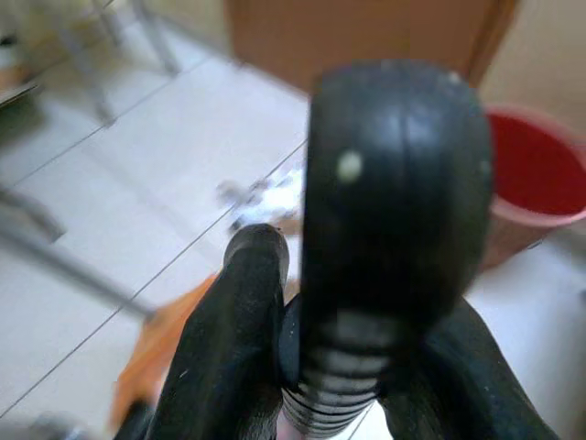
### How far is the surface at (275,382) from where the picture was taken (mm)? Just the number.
65

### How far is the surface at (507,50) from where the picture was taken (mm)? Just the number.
746

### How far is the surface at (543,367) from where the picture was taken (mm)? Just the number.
804

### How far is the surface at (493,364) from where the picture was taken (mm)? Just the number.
61

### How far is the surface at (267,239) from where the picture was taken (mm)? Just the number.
81

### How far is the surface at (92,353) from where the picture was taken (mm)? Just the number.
805

